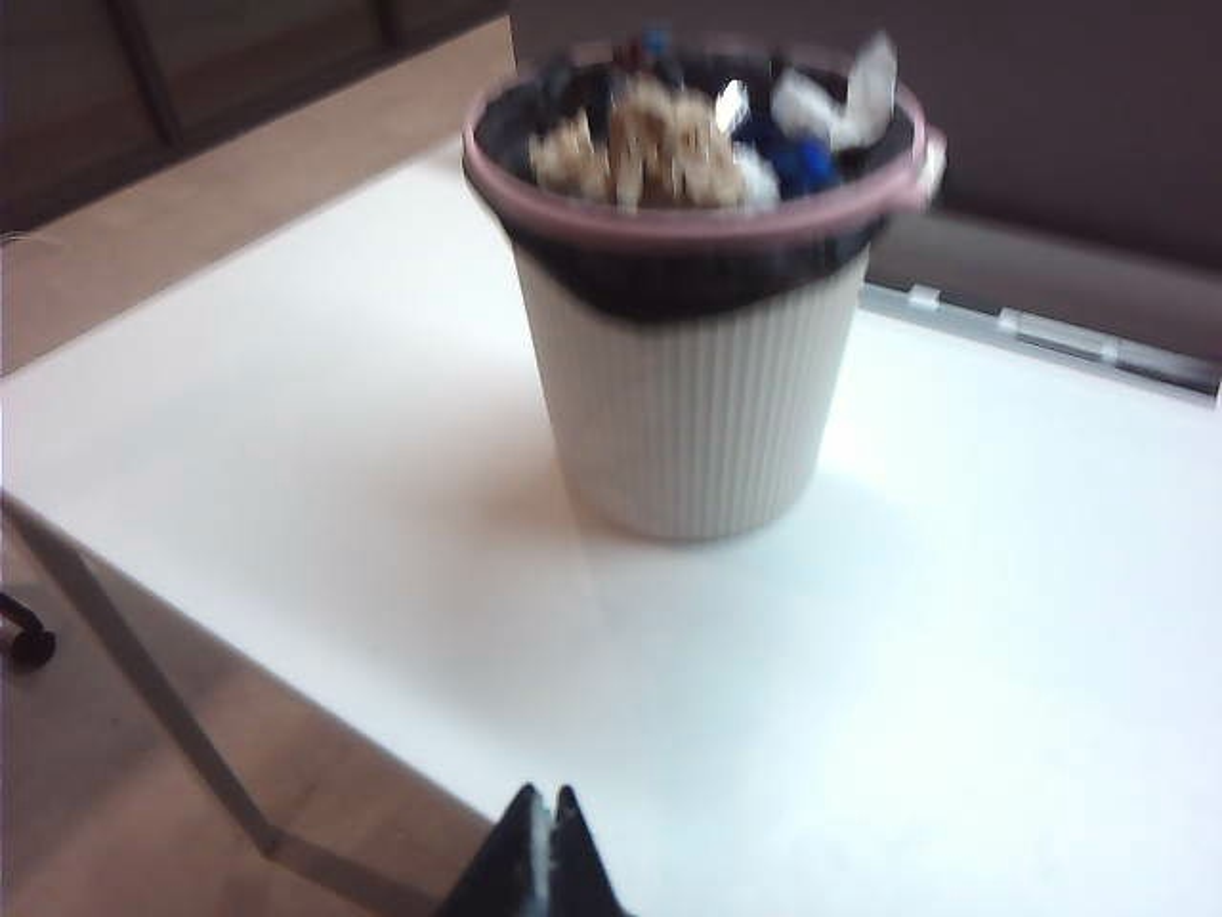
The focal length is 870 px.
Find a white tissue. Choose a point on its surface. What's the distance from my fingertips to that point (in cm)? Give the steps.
Where the fingertips would meet: pixel (540, 794), depth ≈ 9.6 cm
White tissue: pixel (804, 109), depth ≈ 47.1 cm
Forward = object depth - fingertip depth = 47.1 - 9.6 = 37.5 cm
Right of the fingertips ≈ 10.8 cm
Down from the fingertips ≈ -22.4 cm
Straight-line distance = √(forward² + right² + down²) = √(37.5² + 10.8² + (-22.4)²) = 45.0 cm
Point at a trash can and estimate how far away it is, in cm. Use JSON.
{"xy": [690, 329], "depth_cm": 43.5}
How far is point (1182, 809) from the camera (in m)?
0.438
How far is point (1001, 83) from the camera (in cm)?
73.7
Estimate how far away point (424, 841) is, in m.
1.204
